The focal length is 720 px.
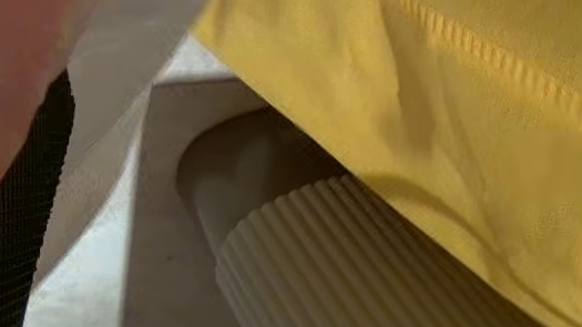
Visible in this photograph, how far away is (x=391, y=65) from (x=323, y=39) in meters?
0.051

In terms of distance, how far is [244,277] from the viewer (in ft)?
1.647

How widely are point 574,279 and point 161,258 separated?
1.518ft

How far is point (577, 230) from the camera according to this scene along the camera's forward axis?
241 millimetres

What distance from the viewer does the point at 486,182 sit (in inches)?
10.91

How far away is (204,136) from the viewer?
58.6cm

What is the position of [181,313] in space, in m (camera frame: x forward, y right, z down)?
(0.718, -0.109, 0.145)

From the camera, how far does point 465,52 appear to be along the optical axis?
251 mm

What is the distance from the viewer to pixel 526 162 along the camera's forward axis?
0.248 m

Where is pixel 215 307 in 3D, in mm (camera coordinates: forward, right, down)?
(739, -77, 144)

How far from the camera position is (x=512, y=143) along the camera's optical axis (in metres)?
0.250

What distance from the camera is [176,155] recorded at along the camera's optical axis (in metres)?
0.597

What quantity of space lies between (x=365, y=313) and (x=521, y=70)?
23.9 centimetres

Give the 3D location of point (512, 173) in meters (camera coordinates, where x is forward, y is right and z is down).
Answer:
(0.258, 0.079, 0.003)

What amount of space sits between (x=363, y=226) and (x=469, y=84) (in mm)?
240

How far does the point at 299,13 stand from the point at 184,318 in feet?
1.488

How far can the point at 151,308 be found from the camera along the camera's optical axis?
27.29 inches
